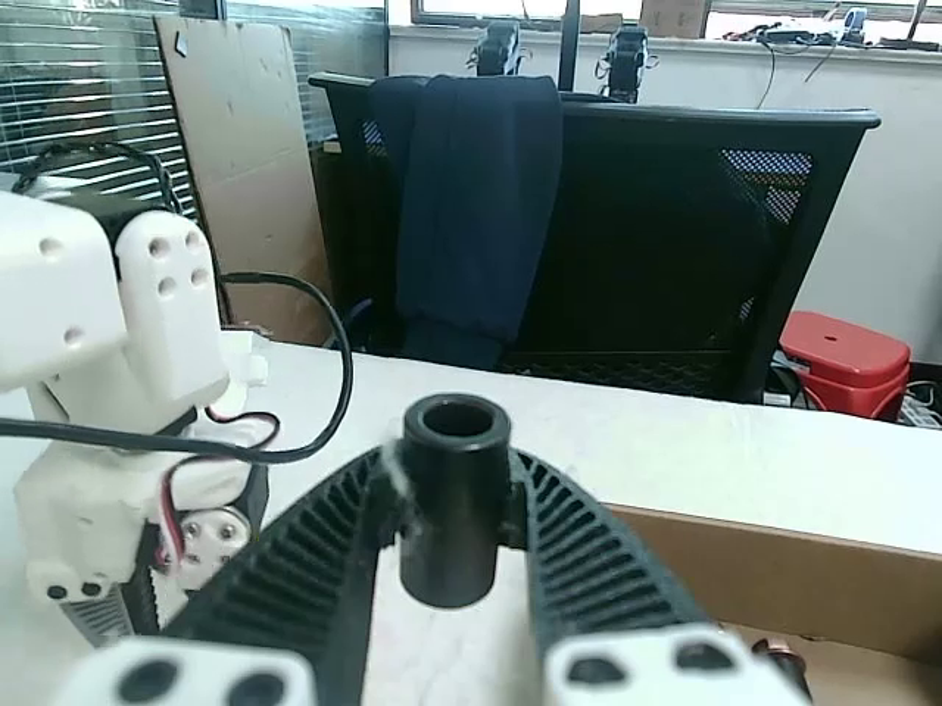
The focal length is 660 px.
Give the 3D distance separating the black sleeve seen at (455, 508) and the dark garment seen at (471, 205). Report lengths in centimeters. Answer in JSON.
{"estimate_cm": 51.9}
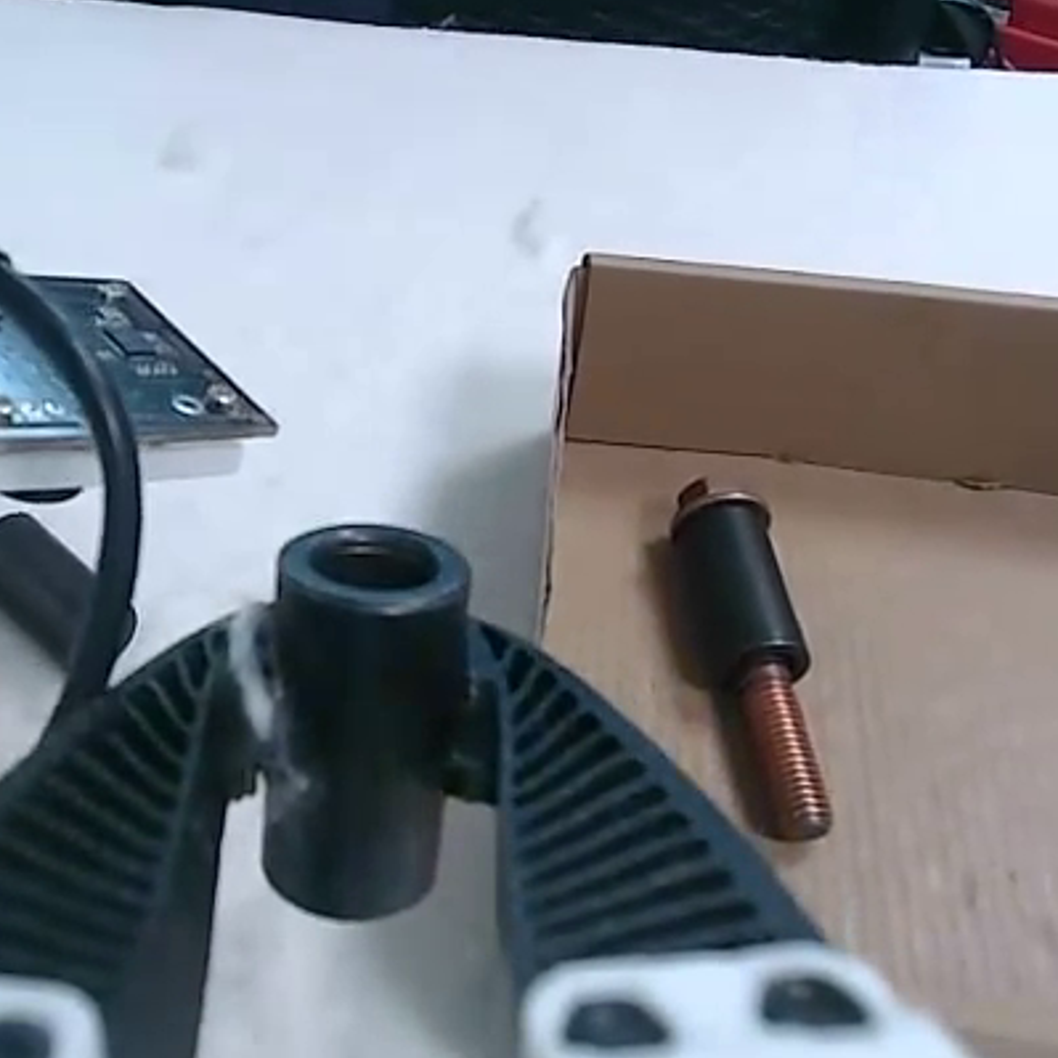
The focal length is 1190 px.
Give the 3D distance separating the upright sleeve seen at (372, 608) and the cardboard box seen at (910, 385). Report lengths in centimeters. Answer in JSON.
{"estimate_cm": 23.4}
